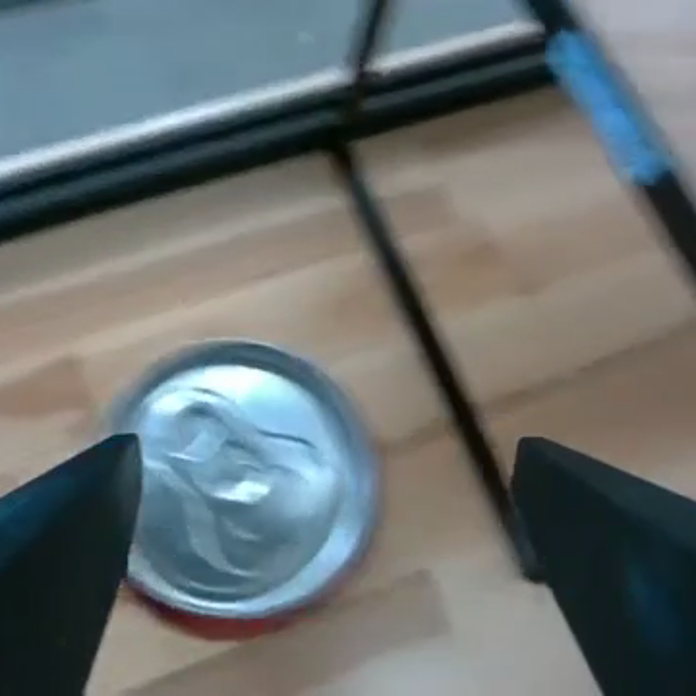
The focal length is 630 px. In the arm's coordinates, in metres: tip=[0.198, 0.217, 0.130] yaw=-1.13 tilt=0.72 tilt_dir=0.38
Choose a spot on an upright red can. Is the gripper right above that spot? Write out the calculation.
Upright red can: pixel (238, 482)
Spot straight below the gripper: (321, 476)
Gap right in the picture: about -0.016 m
Gap up in the picture: about -0.001 m
Picture right, in the arm's axes = (cos(yaw), sin(yaw)) = (cos(-1.13), sin(-1.13)) = (0.427, -0.904)
Picture up, in the arm's axes = (-sin(yaw), cos(yaw)) = (0.904, 0.427)
Move = gap right * picture right + gap up * picture up = -0.016 * (0.427, -0.904) + (-0.001) * (0.904, 0.427) = (-0.008, 0.014) m
Goal = tip + move = (0.198, 0.217) + (-0.008, 0.014) = (0.190, 0.231) m
Distance to move = sqrt((-0.008)^2 + 0.014^2) = 0.016 m
Lined up (within 0.02 m)? 0.016 < 0.02, so yes
